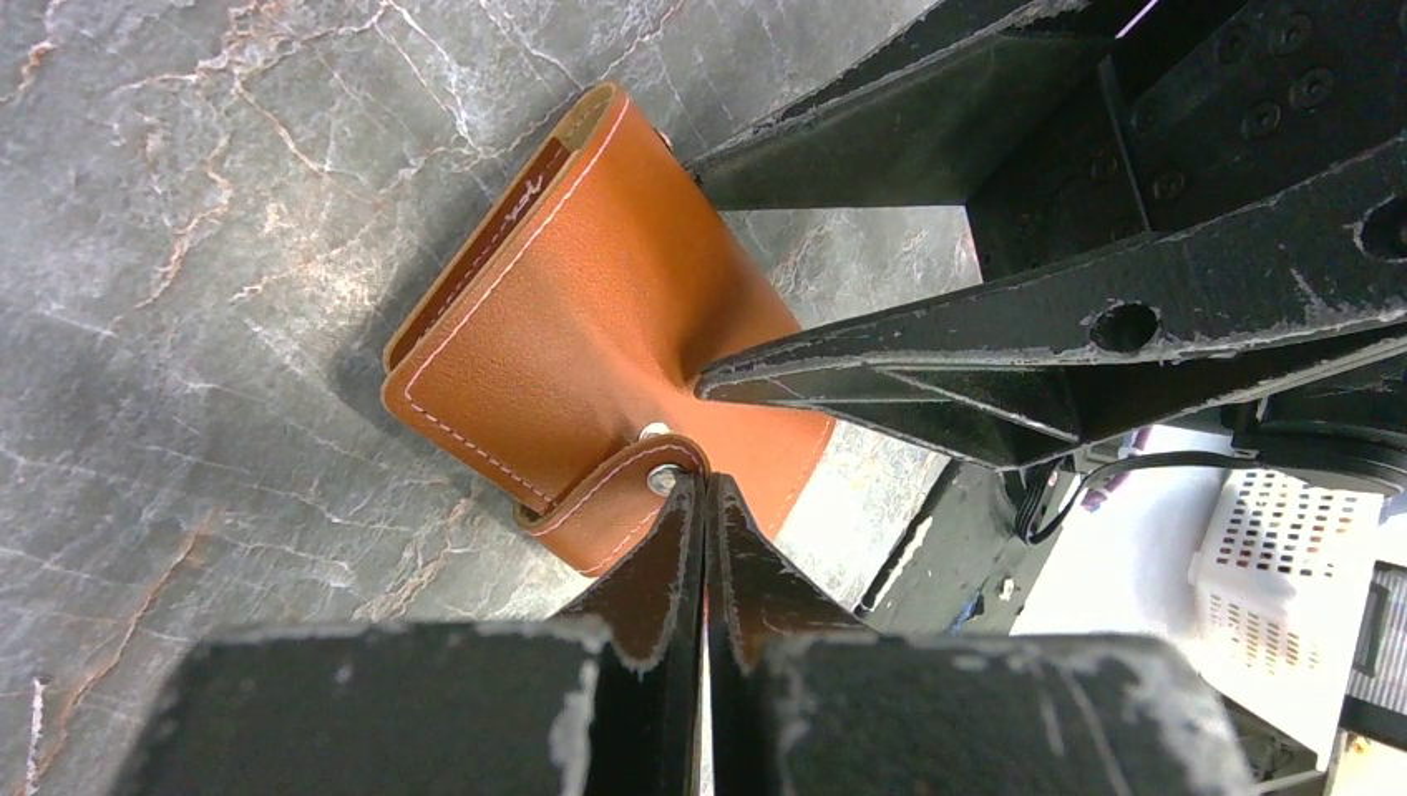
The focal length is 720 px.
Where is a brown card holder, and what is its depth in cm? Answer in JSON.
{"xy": [603, 289], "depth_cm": 13.9}
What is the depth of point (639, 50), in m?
0.16
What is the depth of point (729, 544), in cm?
10.2
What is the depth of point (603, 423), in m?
0.14
